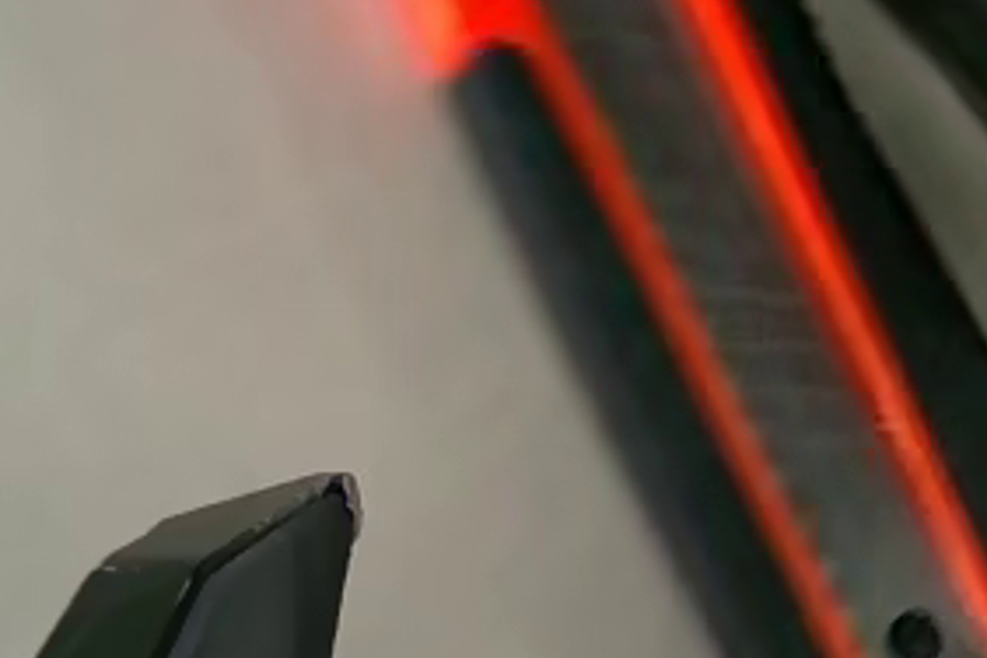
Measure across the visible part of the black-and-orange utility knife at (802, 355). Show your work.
Actual span ≈ 3.1 cm
Edges: (615, 436), (952, 291)
Span in the image = √((952 - 615)² + (436 - 291)²) = 367 px
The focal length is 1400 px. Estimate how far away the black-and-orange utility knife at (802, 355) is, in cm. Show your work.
Distance from the camera = focal length × actual span / span in the image = 1400 × 3.1 / 367 = 11.8 cm
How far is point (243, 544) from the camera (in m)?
0.08
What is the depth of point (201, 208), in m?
0.12
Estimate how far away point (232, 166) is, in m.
0.12
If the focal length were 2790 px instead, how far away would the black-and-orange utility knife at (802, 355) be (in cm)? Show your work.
Distance from the camera = focal length × actual span / span in the image = 2790 × 3.1 / 367 = 23.6 cm
